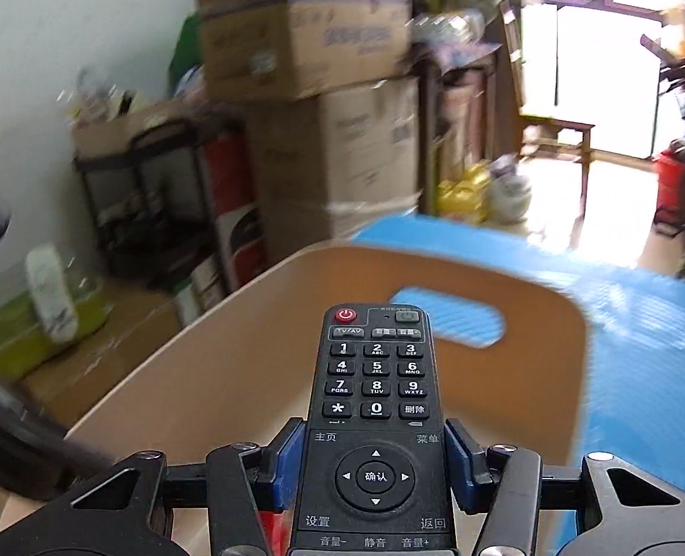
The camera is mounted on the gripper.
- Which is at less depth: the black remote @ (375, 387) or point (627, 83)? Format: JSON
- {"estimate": "black remote @ (375, 387)"}
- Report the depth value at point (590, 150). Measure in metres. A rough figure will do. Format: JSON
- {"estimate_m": 1.6}
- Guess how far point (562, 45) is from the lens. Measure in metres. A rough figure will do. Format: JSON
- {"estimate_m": 2.4}
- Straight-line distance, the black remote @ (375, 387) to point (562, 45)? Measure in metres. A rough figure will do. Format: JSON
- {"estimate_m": 3.1}
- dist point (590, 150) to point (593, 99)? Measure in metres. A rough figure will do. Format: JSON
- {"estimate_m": 1.3}
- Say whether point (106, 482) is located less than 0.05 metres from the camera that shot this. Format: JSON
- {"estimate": false}
